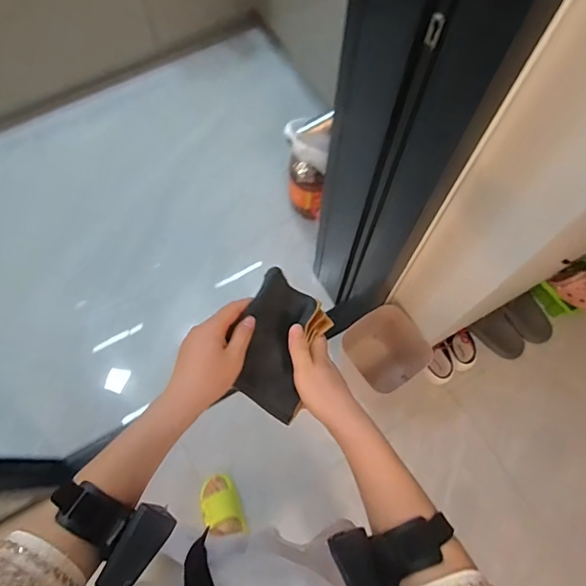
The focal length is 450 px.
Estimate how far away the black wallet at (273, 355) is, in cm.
52.1
